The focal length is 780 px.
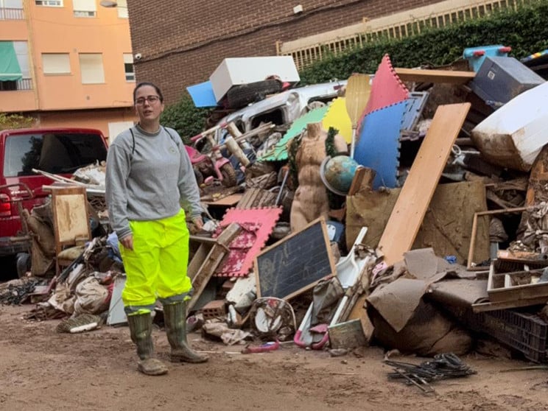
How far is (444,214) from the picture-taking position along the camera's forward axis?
7093 millimetres

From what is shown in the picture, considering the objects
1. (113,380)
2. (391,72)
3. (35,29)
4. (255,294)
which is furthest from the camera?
(35,29)

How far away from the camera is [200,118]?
16620 millimetres

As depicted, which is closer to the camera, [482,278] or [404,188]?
[482,278]

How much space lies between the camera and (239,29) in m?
18.6

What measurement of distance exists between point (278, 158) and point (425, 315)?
412 centimetres

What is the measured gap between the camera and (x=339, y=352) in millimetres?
5683

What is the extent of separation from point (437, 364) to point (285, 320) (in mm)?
1607

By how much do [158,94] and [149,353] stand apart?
6.04 feet

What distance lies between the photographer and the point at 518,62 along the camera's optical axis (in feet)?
28.2

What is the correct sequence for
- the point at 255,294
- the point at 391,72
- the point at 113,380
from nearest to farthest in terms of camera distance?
the point at 113,380 → the point at 255,294 → the point at 391,72

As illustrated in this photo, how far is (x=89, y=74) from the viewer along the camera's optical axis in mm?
38470

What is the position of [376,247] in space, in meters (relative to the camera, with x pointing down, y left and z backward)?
(0.38, -0.92, -7.09)

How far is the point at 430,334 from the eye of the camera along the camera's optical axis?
5.39 metres

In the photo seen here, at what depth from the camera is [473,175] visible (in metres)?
7.39

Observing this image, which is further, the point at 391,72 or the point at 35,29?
the point at 35,29

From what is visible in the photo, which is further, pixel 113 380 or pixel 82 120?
pixel 82 120

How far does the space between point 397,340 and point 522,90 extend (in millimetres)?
3606

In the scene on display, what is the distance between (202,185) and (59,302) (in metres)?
2.51

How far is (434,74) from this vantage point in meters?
8.28

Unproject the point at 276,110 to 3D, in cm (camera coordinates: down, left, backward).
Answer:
(-138, -4, -1132)

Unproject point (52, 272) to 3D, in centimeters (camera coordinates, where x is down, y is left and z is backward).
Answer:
(86, 283, -998)

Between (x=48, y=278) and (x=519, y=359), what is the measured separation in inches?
259
